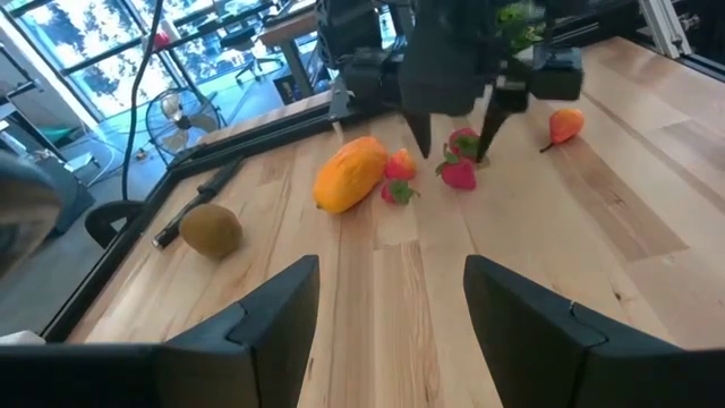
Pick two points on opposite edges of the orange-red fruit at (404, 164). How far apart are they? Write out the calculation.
True span: about 3.1 cm
Endpoints: (386, 164), (415, 164)
Apparent span = 415 - 386 = 29 px
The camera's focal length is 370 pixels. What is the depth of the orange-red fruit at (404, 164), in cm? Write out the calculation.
Distance from the camera = focal length * true span / apparent span = 370 * 3.1 / 29 = 39.6 cm
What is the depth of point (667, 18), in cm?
41.6
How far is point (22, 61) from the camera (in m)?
3.544
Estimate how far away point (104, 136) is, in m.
3.936
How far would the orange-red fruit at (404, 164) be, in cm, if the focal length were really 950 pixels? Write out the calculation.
Distance from the camera = focal length * true span / apparent span = 950 * 3.1 / 29 = 101.6 cm
